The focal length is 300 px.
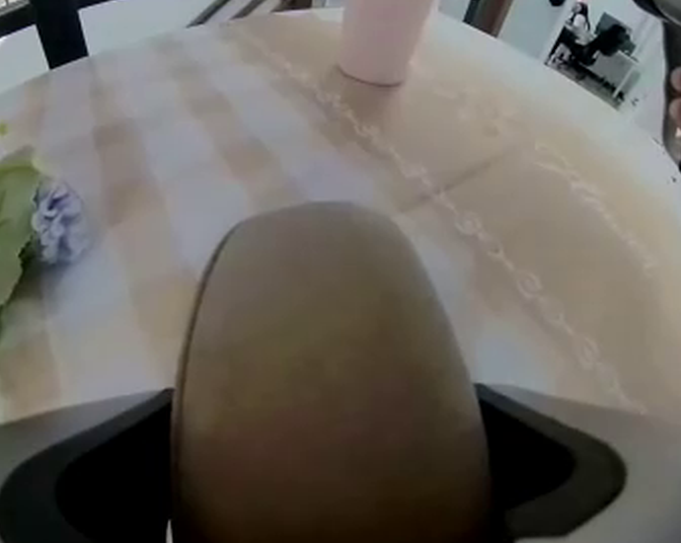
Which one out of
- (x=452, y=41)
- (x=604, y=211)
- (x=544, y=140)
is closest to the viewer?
(x=604, y=211)

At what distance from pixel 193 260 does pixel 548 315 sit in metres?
0.19

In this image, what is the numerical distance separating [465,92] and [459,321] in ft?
0.93

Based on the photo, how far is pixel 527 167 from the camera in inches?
9.14

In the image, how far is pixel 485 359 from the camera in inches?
5.30

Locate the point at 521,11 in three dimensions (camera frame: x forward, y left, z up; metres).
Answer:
(2.146, -1.834, 2.539)

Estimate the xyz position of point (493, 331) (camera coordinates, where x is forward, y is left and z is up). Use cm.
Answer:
(14.3, -7.6, -3.1)

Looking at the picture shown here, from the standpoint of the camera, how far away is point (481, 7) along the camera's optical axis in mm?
982

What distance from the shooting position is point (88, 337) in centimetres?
10.7

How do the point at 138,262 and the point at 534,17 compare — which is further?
the point at 534,17

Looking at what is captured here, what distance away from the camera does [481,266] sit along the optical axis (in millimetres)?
164

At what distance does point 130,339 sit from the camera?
111 millimetres

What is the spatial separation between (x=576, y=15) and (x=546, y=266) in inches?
240.90

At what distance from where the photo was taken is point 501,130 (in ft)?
0.85

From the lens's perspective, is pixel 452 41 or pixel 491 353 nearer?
pixel 491 353

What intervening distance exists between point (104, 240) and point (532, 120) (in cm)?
40.7

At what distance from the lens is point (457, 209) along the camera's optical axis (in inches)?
7.28
